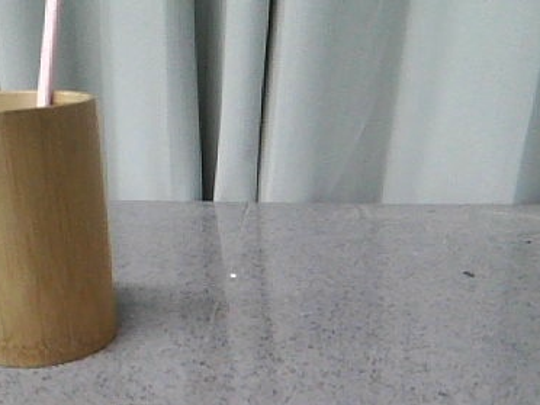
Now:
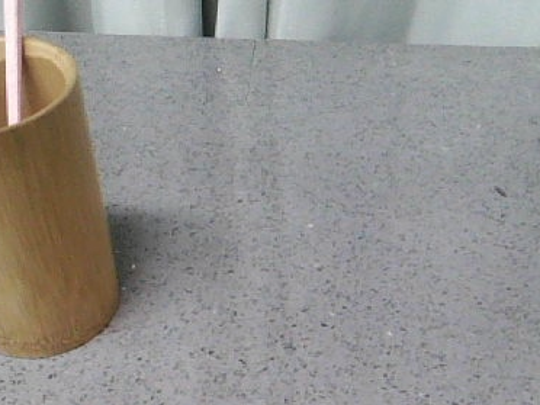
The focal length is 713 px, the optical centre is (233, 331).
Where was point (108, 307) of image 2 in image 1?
[105, 328]
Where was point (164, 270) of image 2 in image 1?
[160, 317]
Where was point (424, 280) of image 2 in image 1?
[404, 322]
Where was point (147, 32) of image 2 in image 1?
[154, 198]
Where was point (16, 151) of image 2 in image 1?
[40, 130]
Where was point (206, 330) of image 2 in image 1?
[198, 350]
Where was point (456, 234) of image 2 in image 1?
[431, 297]
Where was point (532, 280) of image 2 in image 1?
[505, 321]
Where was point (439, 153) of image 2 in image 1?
[410, 255]
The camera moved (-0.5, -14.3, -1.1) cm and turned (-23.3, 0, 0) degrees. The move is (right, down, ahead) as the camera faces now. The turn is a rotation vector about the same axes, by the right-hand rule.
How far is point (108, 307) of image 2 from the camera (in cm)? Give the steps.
Match in image 1: (105, 328)
Lens distortion: small
Without the rotation = (105, 328) rotated by (23.3, 0, 0) degrees = (93, 20)
Disparity in y = 20 − 307 = -287 px
Pixels from centre = 20 − 331 = -311 px
Depth = (focal length × move down − pixels from centre × move ahead) / disparity = (713 × (-14.3) − (-311) × (-1.1)) / (-287) = (-10195.9 − 342.1) / (-287) = -10538 / (-287) = 36.7 cm
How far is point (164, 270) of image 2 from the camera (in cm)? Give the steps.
Match in image 1: (160, 317)
Lens distortion: small
Without the rotation = (160, 317) rotated by (23.3, 0, 0) degrees = (153, 7)
Disparity in y = 7 − 270 = -263 px
Pixels from centre = 7 − 331 = -324 px
Depth = (focal length × move down − pixels from centre × move ahead) / disparity = (713 × (-14.3) − (-324) × (-1.1)) / (-263) = (-10195.9 − 356.4) / (-263) = -10552.3 / (-263) = 40.1 cm
